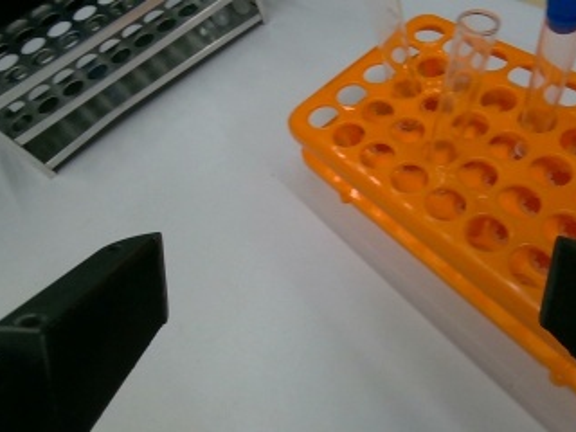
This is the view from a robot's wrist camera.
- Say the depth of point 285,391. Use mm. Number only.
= 201
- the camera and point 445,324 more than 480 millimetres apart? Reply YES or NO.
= NO
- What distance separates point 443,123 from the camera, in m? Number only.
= 0.179
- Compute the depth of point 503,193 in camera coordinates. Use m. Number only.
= 0.173
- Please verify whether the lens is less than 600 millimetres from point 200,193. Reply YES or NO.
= YES
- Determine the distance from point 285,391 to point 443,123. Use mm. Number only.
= 155
